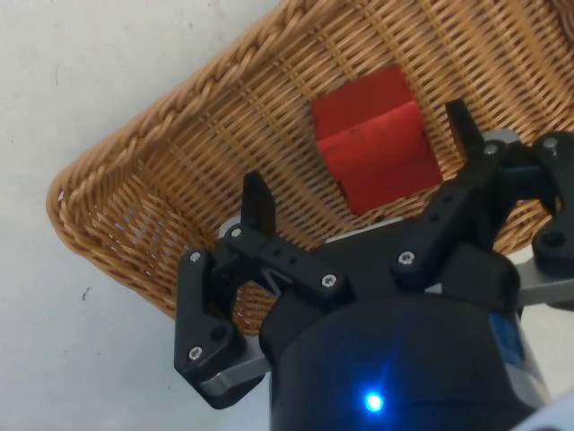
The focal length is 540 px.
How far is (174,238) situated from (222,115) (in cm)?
8.4

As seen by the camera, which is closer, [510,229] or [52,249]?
[510,229]

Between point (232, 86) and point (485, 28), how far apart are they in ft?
0.451

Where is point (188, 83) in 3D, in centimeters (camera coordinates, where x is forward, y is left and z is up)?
(24.4, 4.5, 6.3)

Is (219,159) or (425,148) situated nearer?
(425,148)

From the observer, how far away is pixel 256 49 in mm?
239

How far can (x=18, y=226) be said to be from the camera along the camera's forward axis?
1.218 feet

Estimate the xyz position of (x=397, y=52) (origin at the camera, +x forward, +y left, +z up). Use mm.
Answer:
(293, -58, 92)

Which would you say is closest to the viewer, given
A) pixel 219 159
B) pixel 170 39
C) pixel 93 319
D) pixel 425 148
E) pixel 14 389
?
pixel 425 148

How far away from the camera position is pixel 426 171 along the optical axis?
0.266m

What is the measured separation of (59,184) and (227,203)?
0.338 feet

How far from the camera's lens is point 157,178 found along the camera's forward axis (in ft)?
1.084

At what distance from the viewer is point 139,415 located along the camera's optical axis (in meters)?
0.505

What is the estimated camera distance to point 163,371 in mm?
467

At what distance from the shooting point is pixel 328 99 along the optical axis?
291 millimetres

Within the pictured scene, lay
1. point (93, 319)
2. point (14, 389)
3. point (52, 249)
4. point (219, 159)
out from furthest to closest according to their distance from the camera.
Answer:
1. point (14, 389)
2. point (93, 319)
3. point (52, 249)
4. point (219, 159)

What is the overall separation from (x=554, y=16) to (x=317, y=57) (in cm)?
12.7

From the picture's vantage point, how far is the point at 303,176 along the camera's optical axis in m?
0.334

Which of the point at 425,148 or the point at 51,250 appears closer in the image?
the point at 425,148

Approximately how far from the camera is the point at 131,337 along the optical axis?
441 millimetres

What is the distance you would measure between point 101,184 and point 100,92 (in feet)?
0.189

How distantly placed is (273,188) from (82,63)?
128 mm

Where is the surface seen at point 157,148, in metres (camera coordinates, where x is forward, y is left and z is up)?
(0.318, 0.076, 0.044)
